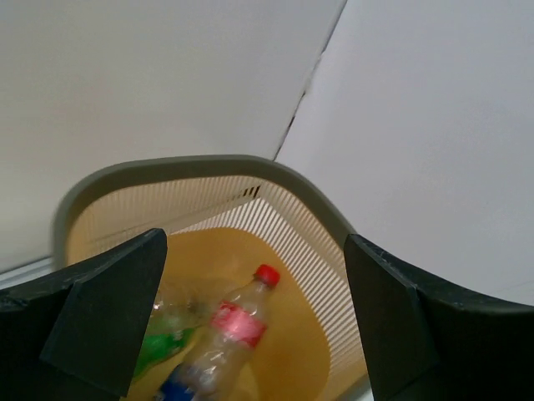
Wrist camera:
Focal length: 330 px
Ignoring sideways offset, the bin at (x=289, y=221) is ahead of the fingertips along the approach axis by 14.7 centimetres.
The green bottle at (x=158, y=348) is located 33.7 centimetres from the end effector's fingertips.
The side of the gripper that the bin at (x=289, y=221) is on is the right.
